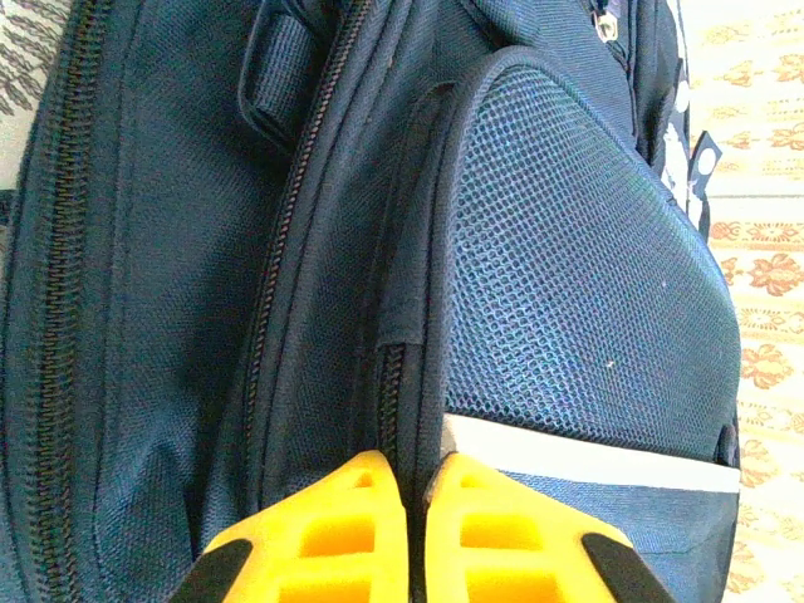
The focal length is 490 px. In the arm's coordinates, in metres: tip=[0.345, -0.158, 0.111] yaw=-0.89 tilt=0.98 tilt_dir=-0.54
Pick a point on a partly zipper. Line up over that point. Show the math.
Partly zipper: at (68, 122)
Going straight down, the gripper lands at: (319, 447)
Error right in the picture: about -0.030 m
Error up in the picture: about 0.069 m
Picture right, in the arm's axes = (cos(yaw), sin(yaw)) = (cos(-0.89), sin(-0.89)) = (0.629, -0.777)
Picture up, in the arm's axes = (-sin(yaw), cos(yaw)) = (0.777, 0.629)
Move = error right * picture right + error up * picture up = -0.030 * (0.629, -0.777) + 0.069 * (0.777, 0.629) = (0.035, 0.067) m
Target = tip + move = (0.345, -0.158) + (0.035, 0.067) = (0.380, -0.091) m
Length of the move = sqrt(0.035^2 + 0.067^2) = 0.076 m
Lined up before moving (within 0.02 m)? 0.076 >= 0.02, so no
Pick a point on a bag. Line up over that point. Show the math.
Bag: at (314, 229)
Going straight down, the gripper lands at: (319, 447)
Error right in the picture: about 0.006 m
Error up in the picture: about 0.048 m
Picture right, in the arm's axes = (cos(yaw), sin(yaw)) = (cos(-0.89), sin(-0.89)) = (0.629, -0.777)
Picture up, in the arm's axes = (-sin(yaw), cos(yaw)) = (0.777, 0.629)
Move = error right * picture right + error up * picture up = 0.006 * (0.629, -0.777) + 0.048 * (0.777, 0.629) = (0.041, 0.026) m
Target = tip + move = (0.345, -0.158) + (0.041, 0.026) = (0.386, -0.132) m
Length of the move = sqrt(0.041^2 + 0.026^2) = 0.049 m
Lined up before moving (within 0.02 m)? 0.049 >= 0.02, so no
